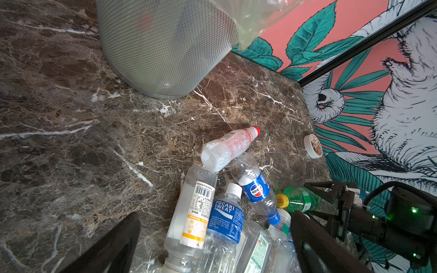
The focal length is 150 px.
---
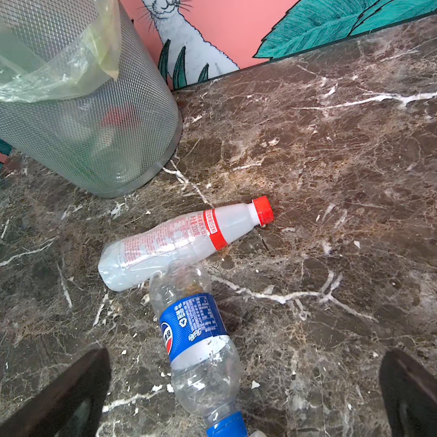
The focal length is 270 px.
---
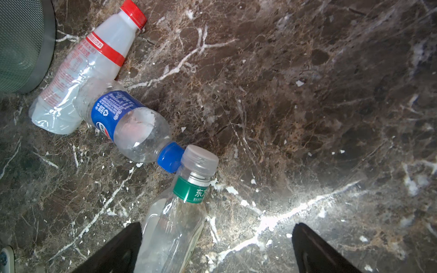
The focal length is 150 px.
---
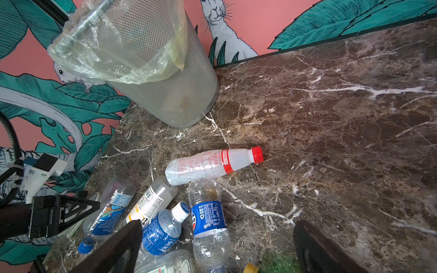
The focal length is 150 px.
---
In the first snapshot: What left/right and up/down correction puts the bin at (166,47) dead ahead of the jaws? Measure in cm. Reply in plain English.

Along its own axes, the gripper should go toward the bin at (166,47) by 6.2 centimeters left and 9.0 centimeters up.

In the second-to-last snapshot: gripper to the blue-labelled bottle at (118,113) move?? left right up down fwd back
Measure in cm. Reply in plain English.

Relative to the gripper's fingertips, the blue-labelled bottle at (118,113) is positioned 10.7 centimeters left, 3.7 centimeters up and 10.5 centimeters forward.

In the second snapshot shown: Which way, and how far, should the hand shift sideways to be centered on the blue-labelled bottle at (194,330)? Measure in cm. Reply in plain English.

Measured sideways from the fingers, the position of the blue-labelled bottle at (194,330) is 4.0 centimeters left.

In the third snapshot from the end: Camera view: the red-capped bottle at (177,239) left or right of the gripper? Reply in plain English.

Compared with the jaws, the red-capped bottle at (177,239) is off to the left.

